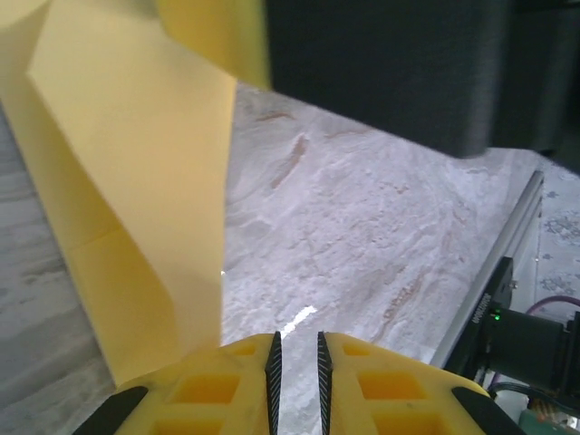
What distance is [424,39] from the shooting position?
0.155ft

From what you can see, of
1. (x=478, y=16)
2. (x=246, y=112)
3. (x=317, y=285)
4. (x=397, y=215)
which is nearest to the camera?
(x=478, y=16)

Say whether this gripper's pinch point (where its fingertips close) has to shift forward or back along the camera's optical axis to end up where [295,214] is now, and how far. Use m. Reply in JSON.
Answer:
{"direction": "forward", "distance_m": 0.039}

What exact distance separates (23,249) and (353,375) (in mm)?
71

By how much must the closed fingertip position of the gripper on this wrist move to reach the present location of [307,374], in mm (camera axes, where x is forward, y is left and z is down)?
(58, -4, 32)

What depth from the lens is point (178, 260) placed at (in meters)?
0.098

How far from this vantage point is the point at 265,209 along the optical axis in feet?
0.395

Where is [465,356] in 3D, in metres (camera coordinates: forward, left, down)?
(0.304, -0.147, 0.119)

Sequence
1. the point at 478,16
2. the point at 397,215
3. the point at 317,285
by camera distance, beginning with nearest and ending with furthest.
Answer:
the point at 478,16 → the point at 317,285 → the point at 397,215

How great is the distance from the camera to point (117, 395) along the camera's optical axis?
61 millimetres

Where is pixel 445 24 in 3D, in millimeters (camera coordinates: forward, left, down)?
(46, -20, -25)

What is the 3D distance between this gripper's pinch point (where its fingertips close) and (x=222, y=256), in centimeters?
3.7

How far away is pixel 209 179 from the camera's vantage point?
0.337 feet

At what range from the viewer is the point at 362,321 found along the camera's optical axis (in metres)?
0.180

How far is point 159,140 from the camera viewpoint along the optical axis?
90 mm

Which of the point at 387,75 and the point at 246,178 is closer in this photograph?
the point at 387,75

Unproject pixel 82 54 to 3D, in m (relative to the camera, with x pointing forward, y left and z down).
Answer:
(0.075, 0.045, -0.035)

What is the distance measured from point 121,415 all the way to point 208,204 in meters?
0.060

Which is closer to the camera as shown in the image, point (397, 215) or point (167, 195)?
point (167, 195)

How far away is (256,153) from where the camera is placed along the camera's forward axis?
0.114 metres

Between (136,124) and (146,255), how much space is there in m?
0.033

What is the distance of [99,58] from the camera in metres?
0.077

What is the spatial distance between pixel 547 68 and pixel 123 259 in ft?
0.305

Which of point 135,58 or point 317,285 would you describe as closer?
point 135,58

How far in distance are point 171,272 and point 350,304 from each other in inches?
3.83

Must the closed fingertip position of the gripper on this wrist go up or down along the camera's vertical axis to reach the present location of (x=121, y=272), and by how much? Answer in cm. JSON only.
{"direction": "up", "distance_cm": 2.2}

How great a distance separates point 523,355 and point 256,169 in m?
0.318
